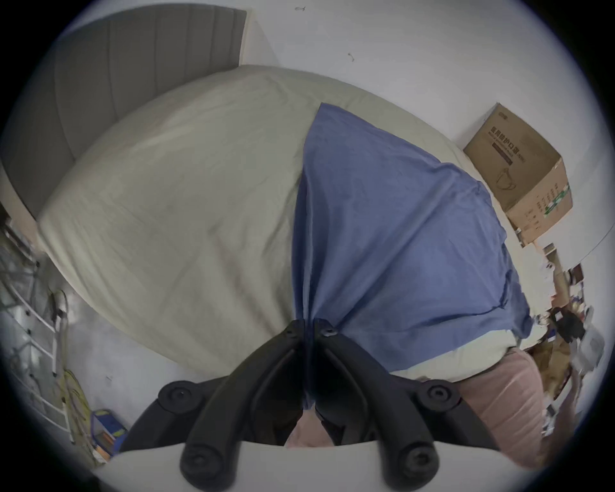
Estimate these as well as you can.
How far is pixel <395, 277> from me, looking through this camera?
171 mm.

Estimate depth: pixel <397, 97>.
716 mm.

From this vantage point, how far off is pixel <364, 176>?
237 mm.

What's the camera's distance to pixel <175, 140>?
198 mm.

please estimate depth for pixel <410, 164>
307 mm.

